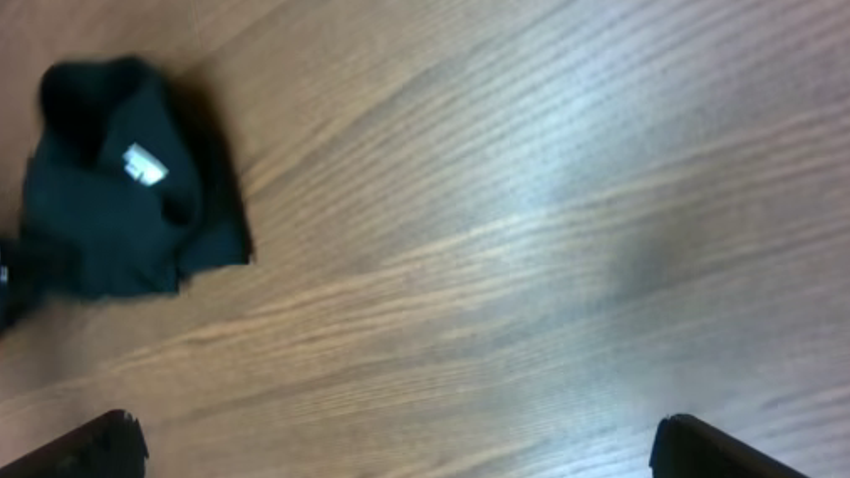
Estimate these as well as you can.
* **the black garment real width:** 178 millimetres.
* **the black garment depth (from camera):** 452 millimetres.
